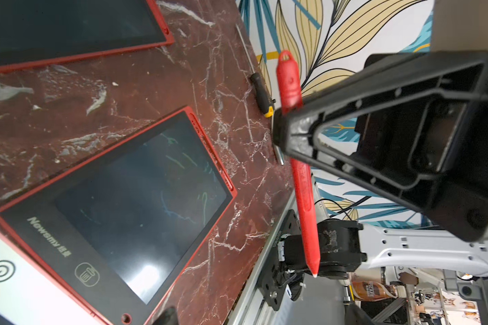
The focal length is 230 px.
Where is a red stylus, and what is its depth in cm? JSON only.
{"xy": [288, 74], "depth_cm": 8.6}
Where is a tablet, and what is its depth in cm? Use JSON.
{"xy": [116, 224], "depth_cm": 21.3}
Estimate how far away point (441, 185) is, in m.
0.106
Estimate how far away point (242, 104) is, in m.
0.446
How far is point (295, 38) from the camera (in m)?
0.548
